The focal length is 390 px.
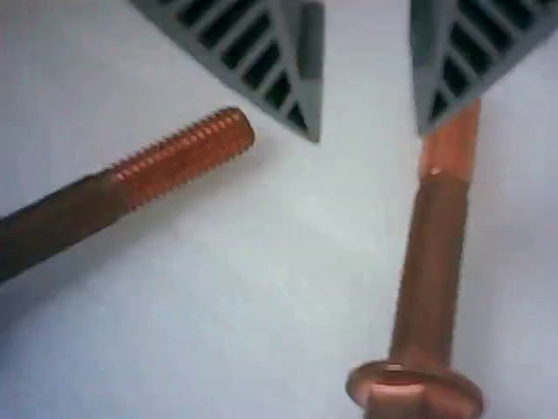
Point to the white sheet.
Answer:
(217, 297)

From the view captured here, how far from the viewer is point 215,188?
0.167m
